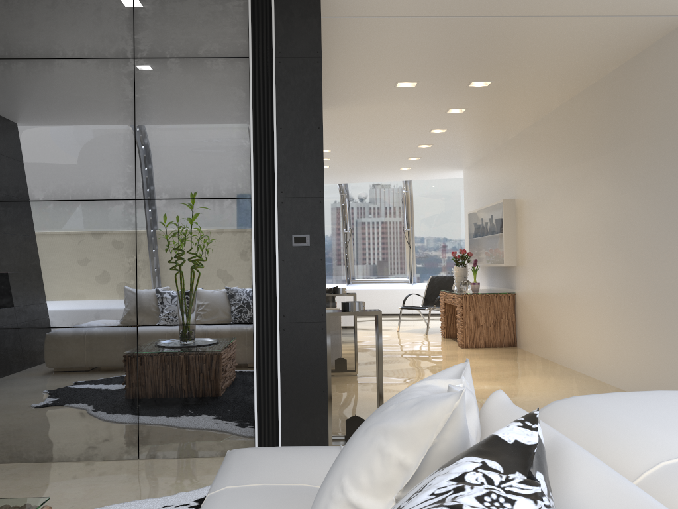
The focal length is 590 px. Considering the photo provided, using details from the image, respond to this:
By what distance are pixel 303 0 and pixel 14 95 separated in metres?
1.87

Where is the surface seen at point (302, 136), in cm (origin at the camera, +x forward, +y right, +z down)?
(366, -23, -74)

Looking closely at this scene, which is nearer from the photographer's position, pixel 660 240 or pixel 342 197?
pixel 660 240

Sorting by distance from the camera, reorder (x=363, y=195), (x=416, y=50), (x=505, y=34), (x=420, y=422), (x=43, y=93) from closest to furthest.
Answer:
(x=420, y=422) → (x=43, y=93) → (x=505, y=34) → (x=416, y=50) → (x=363, y=195)

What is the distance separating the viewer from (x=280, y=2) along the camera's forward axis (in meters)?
3.67

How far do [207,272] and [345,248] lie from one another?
10073 mm

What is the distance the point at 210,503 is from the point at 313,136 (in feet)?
7.96

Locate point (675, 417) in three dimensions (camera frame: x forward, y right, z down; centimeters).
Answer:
(115, 66, 32)

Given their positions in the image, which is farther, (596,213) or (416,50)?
(596,213)

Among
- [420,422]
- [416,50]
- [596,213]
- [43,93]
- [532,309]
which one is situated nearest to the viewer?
[420,422]

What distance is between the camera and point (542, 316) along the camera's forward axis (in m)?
7.16

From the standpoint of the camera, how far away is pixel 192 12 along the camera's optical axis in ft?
12.0

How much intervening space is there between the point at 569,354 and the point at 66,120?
17.7ft

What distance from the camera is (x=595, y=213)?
18.9ft

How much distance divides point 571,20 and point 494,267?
5226 mm

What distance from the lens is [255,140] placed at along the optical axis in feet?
12.0

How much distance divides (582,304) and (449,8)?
138 inches

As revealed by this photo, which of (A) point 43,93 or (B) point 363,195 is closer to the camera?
(A) point 43,93

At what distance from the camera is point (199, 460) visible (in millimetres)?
3558

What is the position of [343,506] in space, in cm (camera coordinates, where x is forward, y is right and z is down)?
(103, 1, 44)

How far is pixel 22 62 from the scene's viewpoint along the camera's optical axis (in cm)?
361

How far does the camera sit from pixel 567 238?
640 centimetres

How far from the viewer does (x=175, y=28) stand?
12.0 feet
